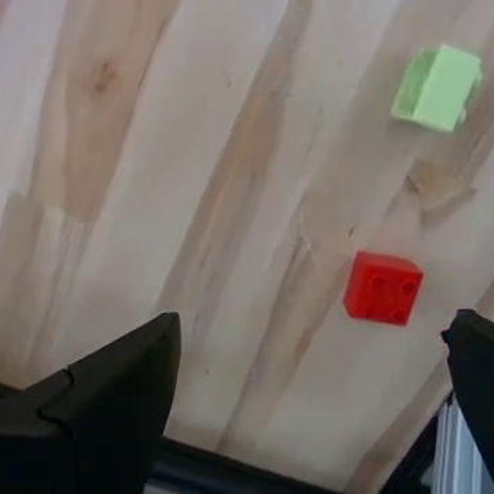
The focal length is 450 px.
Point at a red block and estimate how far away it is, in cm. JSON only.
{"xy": [384, 287], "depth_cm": 22.4}
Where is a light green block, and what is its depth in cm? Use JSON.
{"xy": [435, 85], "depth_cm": 18.5}
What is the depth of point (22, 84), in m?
0.202
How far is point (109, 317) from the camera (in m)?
0.243
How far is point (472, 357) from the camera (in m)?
0.091
